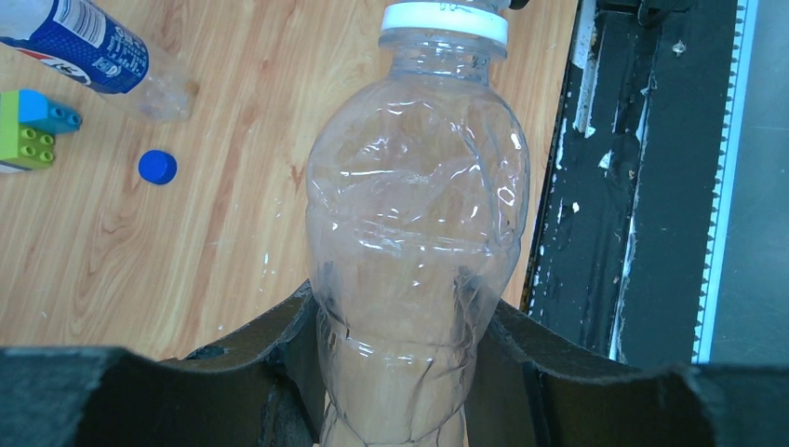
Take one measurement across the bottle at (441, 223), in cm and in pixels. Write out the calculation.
Real span ≈ 5.2 cm
Edge pixels: (306, 223), (524, 223)
Apparent span = 524 − 306 = 218 px
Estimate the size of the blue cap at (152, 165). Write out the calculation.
Real span ≈ 3.1 cm
Edge pixels: (140, 161), (175, 173)
Apparent span = √((175 − 140)² + (173 − 161)²) = 37 px
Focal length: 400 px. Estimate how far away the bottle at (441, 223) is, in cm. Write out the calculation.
Distance = focal length × real span / apparent span = 400 × 5.2 / 218 = 9.5 cm
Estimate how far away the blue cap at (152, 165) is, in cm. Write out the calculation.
Distance = focal length × real span / apparent span = 400 × 3.1 / 37 = 33.5 cm
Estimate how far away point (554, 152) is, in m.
0.322
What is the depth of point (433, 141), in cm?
8.8
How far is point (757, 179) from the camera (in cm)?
29.7
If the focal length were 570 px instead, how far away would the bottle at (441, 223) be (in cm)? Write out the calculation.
Distance = focal length × real span / apparent span = 570 × 5.2 / 218 = 13.6 cm
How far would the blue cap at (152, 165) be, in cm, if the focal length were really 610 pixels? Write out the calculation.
Distance = focal length × real span / apparent span = 610 × 3.1 / 37 = 51.1 cm
